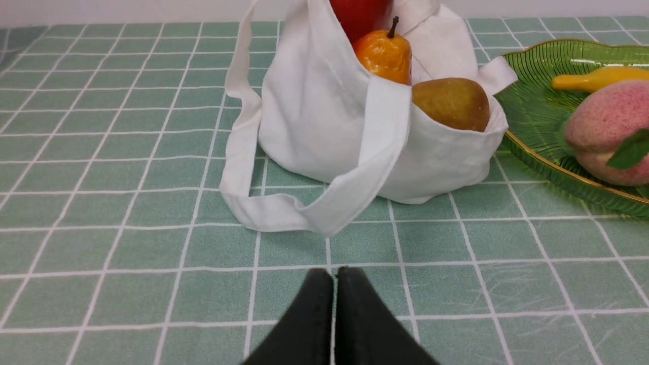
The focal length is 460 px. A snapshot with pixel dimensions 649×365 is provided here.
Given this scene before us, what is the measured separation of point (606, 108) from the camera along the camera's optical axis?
0.319 metres

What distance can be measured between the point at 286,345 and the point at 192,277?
0.225m

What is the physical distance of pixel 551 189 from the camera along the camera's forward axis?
1.160ft

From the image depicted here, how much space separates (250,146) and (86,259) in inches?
5.62

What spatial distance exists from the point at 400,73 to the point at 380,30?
0.123 ft

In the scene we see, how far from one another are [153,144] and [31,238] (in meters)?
0.118

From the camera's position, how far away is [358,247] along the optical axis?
0.310 meters

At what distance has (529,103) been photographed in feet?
1.439

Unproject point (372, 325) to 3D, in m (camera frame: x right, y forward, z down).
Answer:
(0.009, 0.086, 0.026)

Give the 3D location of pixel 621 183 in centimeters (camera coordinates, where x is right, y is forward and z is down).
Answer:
(21.3, 33.3, -0.3)

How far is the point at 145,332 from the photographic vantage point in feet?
0.853

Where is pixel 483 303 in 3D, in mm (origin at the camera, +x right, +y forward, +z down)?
(95, 279, 70)

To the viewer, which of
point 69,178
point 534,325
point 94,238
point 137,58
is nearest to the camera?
point 534,325

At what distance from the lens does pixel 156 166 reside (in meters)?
0.369

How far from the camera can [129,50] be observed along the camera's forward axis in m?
0.513

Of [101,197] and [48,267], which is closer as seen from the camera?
[48,267]

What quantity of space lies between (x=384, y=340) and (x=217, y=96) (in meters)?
0.401

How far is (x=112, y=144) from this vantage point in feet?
1.272

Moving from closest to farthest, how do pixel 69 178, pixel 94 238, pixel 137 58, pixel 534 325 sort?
pixel 534 325 < pixel 94 238 < pixel 69 178 < pixel 137 58

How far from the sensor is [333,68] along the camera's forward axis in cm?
29.0

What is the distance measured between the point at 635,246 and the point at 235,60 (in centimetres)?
31.4

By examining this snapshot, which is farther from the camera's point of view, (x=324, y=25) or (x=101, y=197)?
(x=101, y=197)

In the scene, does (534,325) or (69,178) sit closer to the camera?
(534,325)
